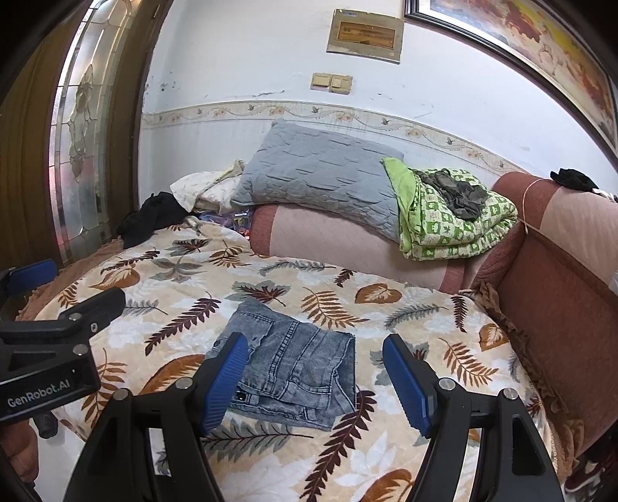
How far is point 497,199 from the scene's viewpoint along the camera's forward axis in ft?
1.998

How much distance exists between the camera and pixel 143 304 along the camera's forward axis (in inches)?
17.82

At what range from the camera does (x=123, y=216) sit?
1.020 meters

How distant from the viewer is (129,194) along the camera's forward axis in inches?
40.19

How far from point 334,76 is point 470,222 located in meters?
0.823

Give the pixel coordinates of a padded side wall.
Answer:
(560,301)

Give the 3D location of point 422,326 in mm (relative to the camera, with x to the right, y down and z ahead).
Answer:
(289, 144, 569)

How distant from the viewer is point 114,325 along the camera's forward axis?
14.61 inches

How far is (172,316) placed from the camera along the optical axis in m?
0.456

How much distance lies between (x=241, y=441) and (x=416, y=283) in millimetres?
718

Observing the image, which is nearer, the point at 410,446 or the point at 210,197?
the point at 410,446

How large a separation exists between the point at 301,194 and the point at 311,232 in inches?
5.25

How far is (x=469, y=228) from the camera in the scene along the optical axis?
0.627 meters

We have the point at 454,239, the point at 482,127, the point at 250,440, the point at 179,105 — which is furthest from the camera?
the point at 179,105

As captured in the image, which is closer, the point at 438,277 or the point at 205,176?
the point at 438,277

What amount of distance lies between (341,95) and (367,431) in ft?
3.729

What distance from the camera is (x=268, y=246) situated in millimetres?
828

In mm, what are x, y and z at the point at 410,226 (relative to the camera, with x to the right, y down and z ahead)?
(294, -138, 670)
